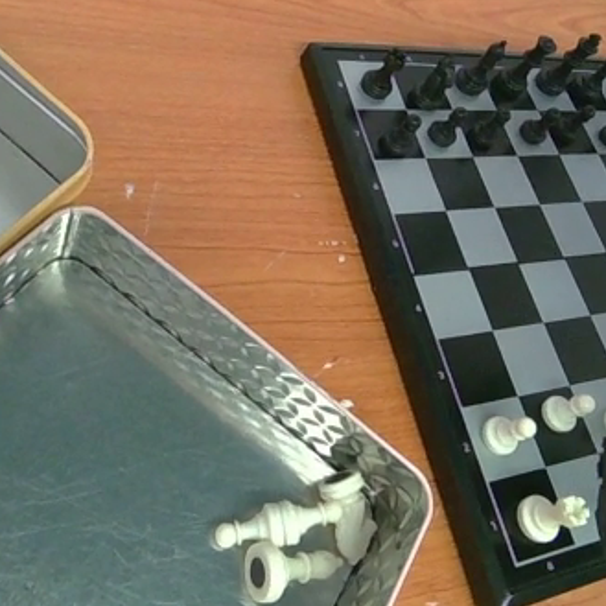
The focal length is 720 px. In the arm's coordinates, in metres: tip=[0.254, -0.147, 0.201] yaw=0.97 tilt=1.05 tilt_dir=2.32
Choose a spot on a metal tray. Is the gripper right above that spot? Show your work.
Metal tray: at (109, 417)
Going straight down, the gripper lands at: (80, 590)
Offset right in the image ≈ 0.003 m
Offset up in the image ≈ 0.059 m
Image right, in the arm's axes = (cos(yaw), sin(yaw)) = (cos(0.97), sin(0.97)) = (0.565, 0.825)
Image up, in the arm's axes = (-sin(yaw), cos(yaw)) = (-0.825, 0.565)
Move = offset right × image right + offset up × image up = 0.003 × (0.565, 0.825) + 0.059 × (-0.825, 0.565) = (-0.047, 0.036) m
Target = tip + move = (0.254, -0.147) + (-0.047, 0.036) = (0.207, -0.111) m
Distance to move = √((-0.047)² + 0.036²) = 0.059 m
Lined up (within 0.02 m)? 0.059 ≥ 0.02, so no
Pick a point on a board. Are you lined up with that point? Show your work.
Board: at (522, 260)
Going straight down, the gripper lands at: (80, 590)
Offset right in the image ≈ 0.199 m
Offset up in the image ≈ 0.155 m
Image right, in the arm's axes = (cos(yaw), sin(yaw)) = (cos(0.97), sin(0.97)) = (0.565, 0.825)
Image up, in the arm's axes = (-sin(yaw), cos(yaw)) = (-0.825, 0.565)
Move = offset right × image right + offset up × image up = 0.199 × (0.565, 0.825) + 0.155 × (-0.825, 0.565) = (-0.015, 0.252) m
Target = tip + move = (0.254, -0.147) + (-0.015, 0.252) = (0.239, 0.105) m
Distance to move = √((-0.015)² + 0.252²) = 0.252 m
Lined up (within 0.02 m)? 0.252 ≥ 0.02, so no
